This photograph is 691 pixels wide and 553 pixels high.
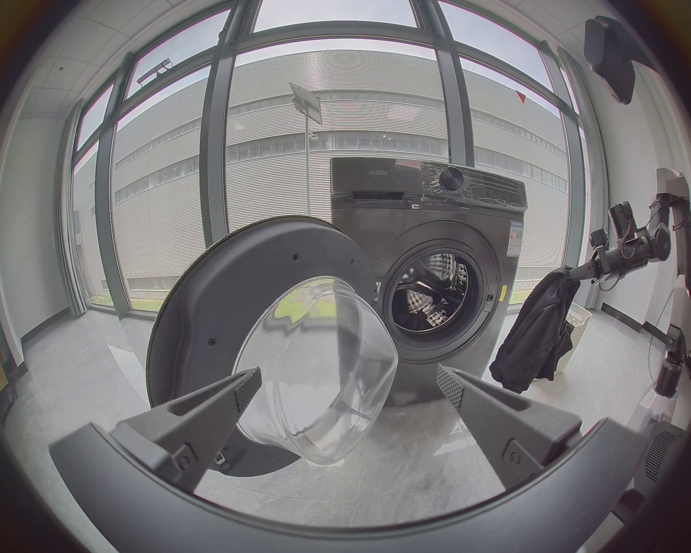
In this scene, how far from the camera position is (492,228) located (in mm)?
438

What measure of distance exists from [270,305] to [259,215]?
1.041m

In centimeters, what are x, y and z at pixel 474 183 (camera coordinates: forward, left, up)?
(40.1, -34.1, 24.4)

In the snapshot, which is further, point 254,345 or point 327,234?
point 327,234

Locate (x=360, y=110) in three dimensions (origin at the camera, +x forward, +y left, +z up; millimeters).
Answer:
(868, -89, 970)

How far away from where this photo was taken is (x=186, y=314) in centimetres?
13.2

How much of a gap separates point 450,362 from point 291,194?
113.2cm

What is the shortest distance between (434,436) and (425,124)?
5.094 ft

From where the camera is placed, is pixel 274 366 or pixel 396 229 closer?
pixel 274 366

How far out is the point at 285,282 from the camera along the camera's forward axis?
217 millimetres

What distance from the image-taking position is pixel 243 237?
0.587 ft

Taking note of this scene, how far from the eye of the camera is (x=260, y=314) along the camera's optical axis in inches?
7.63

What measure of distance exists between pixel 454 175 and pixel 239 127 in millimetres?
1258

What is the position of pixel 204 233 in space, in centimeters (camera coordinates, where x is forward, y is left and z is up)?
(92.7, 82.0, 25.0)

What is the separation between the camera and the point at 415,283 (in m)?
0.536

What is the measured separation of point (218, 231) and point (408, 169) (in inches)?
42.58

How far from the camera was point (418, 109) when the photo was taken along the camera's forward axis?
0.860 m

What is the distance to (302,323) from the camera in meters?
0.246

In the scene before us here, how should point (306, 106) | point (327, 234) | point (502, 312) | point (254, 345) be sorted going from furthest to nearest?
point (306, 106) → point (502, 312) → point (327, 234) → point (254, 345)

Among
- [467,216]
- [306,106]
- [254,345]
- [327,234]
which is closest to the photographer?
[254,345]

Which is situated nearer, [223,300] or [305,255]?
[223,300]

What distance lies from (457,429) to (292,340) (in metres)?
0.740

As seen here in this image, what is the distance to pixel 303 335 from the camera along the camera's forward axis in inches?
9.82
